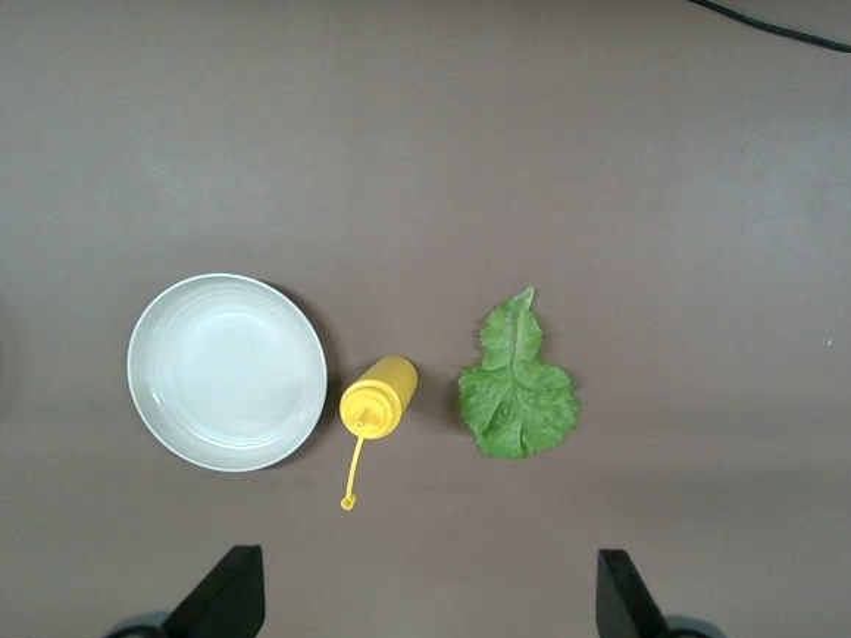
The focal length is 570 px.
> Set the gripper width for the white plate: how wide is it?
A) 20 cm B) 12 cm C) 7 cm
A) 20 cm
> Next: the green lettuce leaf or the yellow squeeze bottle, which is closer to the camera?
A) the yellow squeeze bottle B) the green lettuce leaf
A) the yellow squeeze bottle
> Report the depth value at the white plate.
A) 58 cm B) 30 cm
A) 58 cm
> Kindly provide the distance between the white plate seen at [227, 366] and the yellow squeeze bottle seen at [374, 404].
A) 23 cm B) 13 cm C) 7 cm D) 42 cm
A) 23 cm
